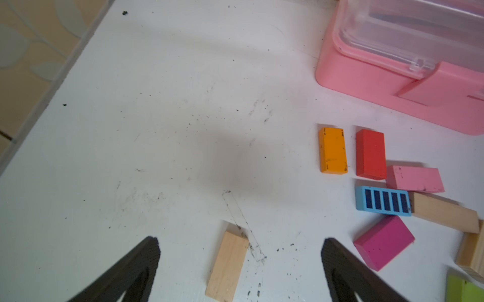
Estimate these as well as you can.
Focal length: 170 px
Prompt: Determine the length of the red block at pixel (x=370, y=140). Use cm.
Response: 6.2 centimeters

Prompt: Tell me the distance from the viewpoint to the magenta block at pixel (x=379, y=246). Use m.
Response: 0.186 meters

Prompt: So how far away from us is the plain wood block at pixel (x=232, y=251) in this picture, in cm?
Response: 18.2 centimeters

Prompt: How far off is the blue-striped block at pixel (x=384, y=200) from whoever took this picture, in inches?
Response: 7.9 inches

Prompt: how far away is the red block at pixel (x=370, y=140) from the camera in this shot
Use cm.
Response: 22.4 centimeters

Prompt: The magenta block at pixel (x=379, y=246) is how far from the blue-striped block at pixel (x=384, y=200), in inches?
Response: 1.9 inches

